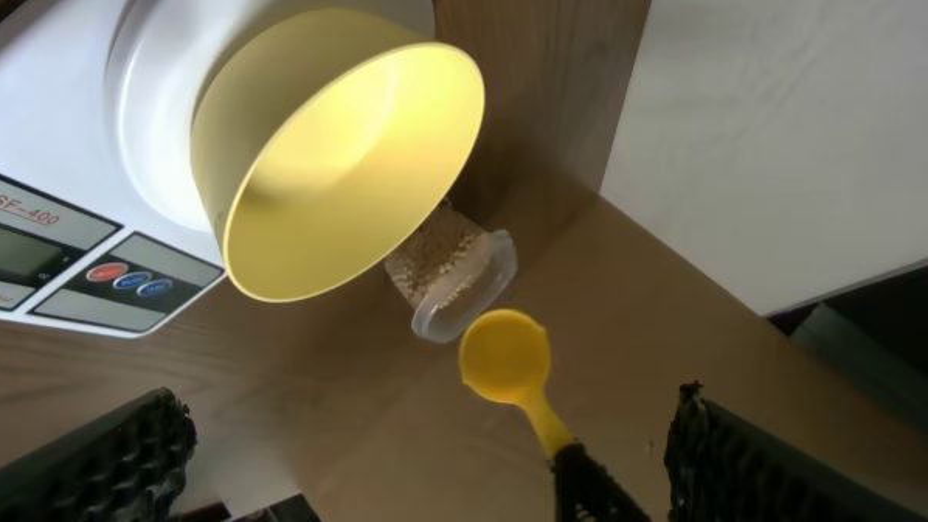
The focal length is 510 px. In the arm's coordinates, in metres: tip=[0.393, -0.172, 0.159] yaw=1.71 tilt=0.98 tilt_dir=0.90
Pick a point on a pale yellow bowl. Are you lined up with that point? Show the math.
Pale yellow bowl: at (340, 111)
Going straight down, the gripper lands at: (62, 37)
Gap right in the picture ≈ 0.068 m
Gap up in the picture ≈ -0.067 m
Picture right, in the arm's axes = (cos(yaw), sin(yaw)) = (cos(1.71), sin(1.71)) = (-0.139, 0.990)
Picture up, in the arm's axes = (-sin(yaw), cos(yaw)) = (-0.990, -0.139)
Move = gap right × picture right + gap up × picture up = 0.068 × (-0.139, 0.990) + (-0.067) × (-0.990, -0.139) = (0.057, 0.077) m
Goal = tip + move = (0.393, -0.172) + (0.057, 0.077) = (0.450, -0.095) m
Distance to move = √(0.057² + 0.077²) = 0.096 m
Lined up (within 0.02 m)? 0.096 ≥ 0.02, so no
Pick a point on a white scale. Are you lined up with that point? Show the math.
White scale: at (78, 247)
Going straight down, the gripper lands at: (62, 37)
Gap right in the picture ≈ -0.045 m (as if seen from straight overhead; perspective puts the point's pixel right of the landing spot)
Gap up in the picture ≈ -0.077 m
Picture right, in the arm's axes = (cos(yaw), sin(yaw)) = (cos(1.71), sin(1.71)) = (-0.139, 0.990)
Picture up, in the arm's axes = (-sin(yaw), cos(yaw)) = (-0.990, -0.139)
Move = gap right × picture right + gap up × picture up = -0.045 × (-0.139, 0.990) + (-0.077) × (-0.990, -0.139) = (0.082, -0.034) m
Goal = tip + move = (0.393, -0.172) + (0.082, -0.034) = (0.475, -0.206) m
Distance to move = √(0.082² + (-0.034)²) = 0.089 m
Lined up (within 0.02 m)? 0.089 ≥ 0.02, so no
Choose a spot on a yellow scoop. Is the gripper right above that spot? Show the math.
Yellow scoop: at (505, 358)
Going straight down, the gripper lands at: (62, 37)
Gap right in the picture ≈ 0.095 m
Gap up in the picture ≈ -0.276 m
Picture right, in the arm's axes = (cos(yaw), sin(yaw)) = (cos(1.71), sin(1.71)) = (-0.139, 0.990)
Picture up, in the arm's axes = (-sin(yaw), cos(yaw)) = (-0.990, -0.139)
Move = gap right × picture right + gap up × picture up = 0.095 × (-0.139, 0.990) + (-0.276) × (-0.990, -0.139) = (0.260, 0.132) m
Goal = tip + move = (0.393, -0.172) + (0.260, 0.132) = (0.653, -0.040) m
Distance to move = √(0.260² + 0.132²) = 0.292 m
Lined up (within 0.02 m)? 0.292 ≥ 0.02, so no
